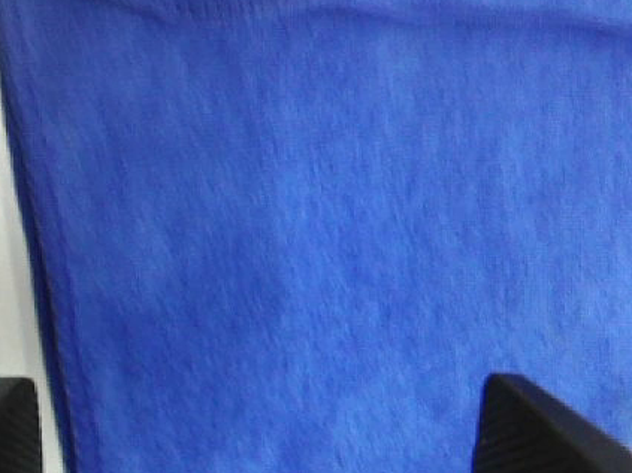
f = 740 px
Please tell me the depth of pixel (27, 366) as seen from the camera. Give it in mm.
That's 148 mm.
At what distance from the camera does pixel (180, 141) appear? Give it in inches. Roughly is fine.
I'd estimate 7 in.
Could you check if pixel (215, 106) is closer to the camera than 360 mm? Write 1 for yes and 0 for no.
1
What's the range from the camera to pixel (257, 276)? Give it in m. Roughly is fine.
Maybe 0.19 m.
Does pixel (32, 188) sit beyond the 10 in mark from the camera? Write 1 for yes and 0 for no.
0
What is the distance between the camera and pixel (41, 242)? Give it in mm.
About 149 mm from the camera.
